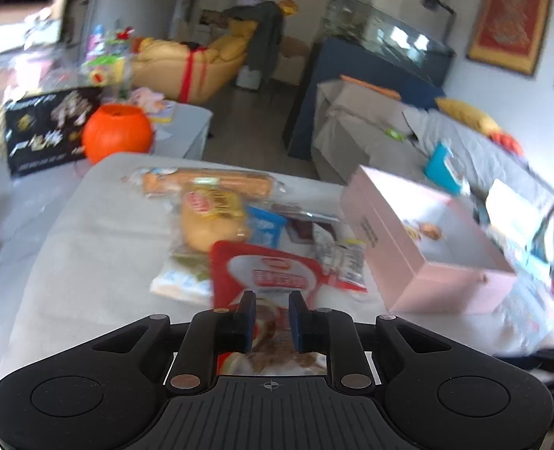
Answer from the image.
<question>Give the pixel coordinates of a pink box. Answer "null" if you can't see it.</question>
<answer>(x=436, y=278)</answer>
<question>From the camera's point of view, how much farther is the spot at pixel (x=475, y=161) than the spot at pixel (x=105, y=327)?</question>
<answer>Compared with the spot at pixel (x=105, y=327), the spot at pixel (x=475, y=161) is farther from the lens by 103.5 cm.</answer>
